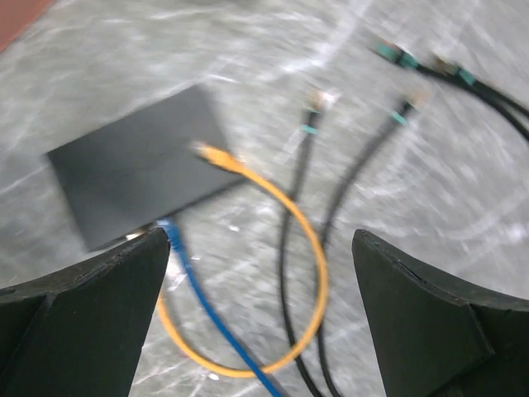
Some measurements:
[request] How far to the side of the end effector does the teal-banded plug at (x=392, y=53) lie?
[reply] 12.6cm right, approximately.
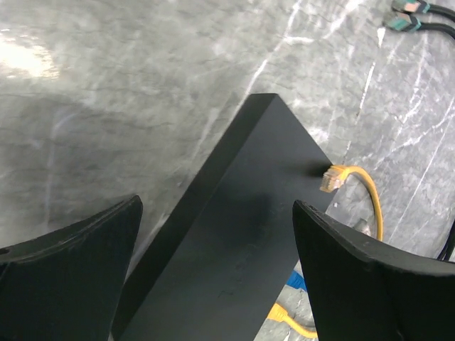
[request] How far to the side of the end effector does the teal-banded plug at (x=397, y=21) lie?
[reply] 16.3cm right, approximately.
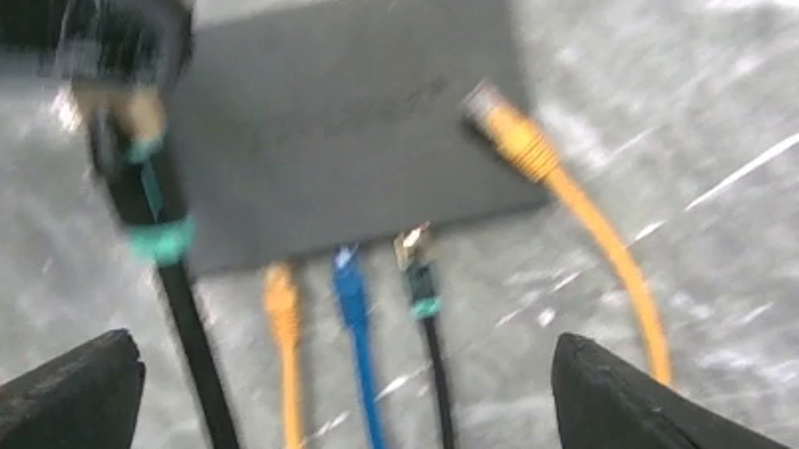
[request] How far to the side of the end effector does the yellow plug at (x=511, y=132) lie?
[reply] 5.7cm right, approximately.
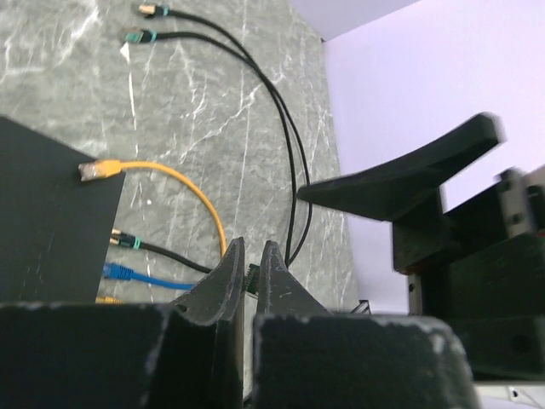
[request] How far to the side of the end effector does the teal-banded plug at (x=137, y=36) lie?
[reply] 14.6cm left, approximately.
